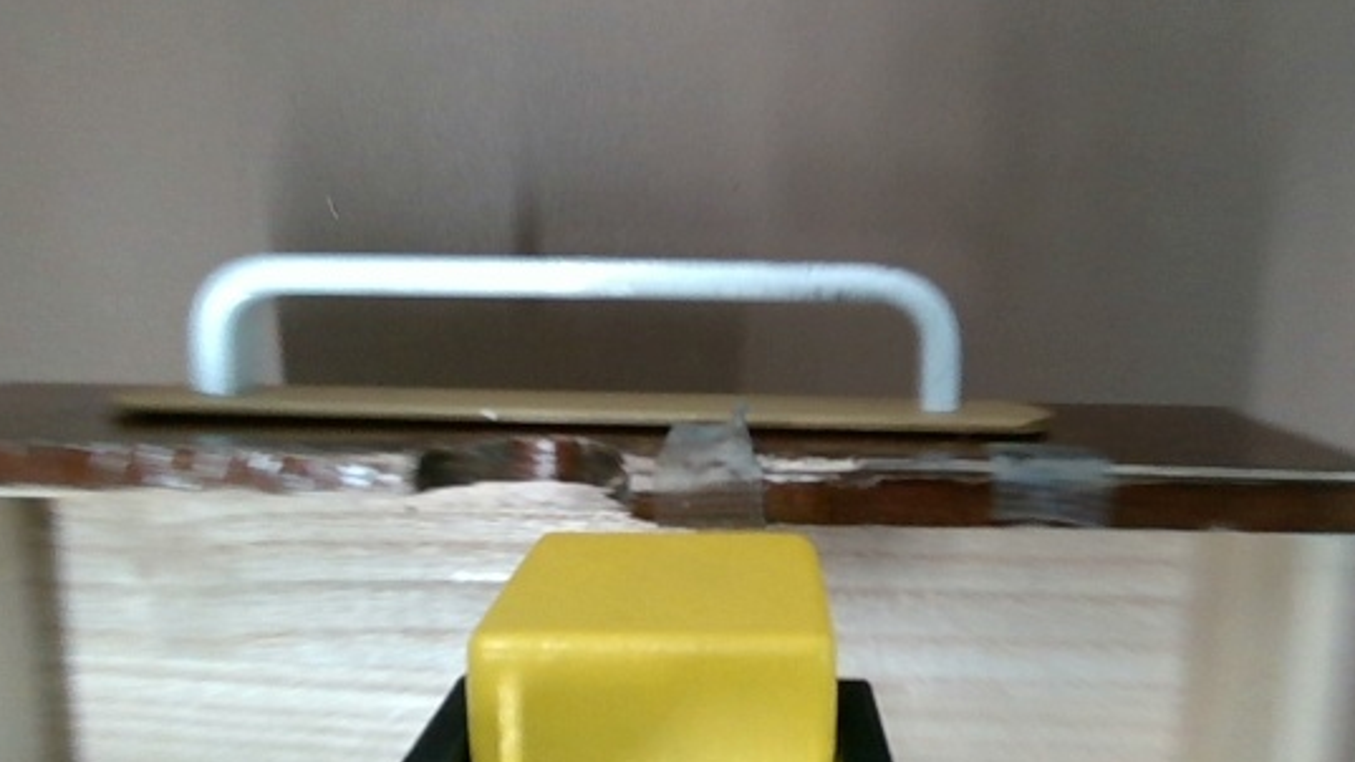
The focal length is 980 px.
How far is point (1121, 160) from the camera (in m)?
0.34
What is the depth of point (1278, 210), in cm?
34.4
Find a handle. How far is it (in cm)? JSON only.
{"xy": [576, 283], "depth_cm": 21.0}
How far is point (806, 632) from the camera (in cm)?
13.3
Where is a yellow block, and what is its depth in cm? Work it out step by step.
Pixel: (652, 750)
Edges: (470, 753), (836, 753)
Size in pixels = 836 − 470 = 366 px
Actual size ≈ 5.0 cm
Depth = focal length × actual size / size in pixels = 980 × 5.0 / 366 = 13.4 cm
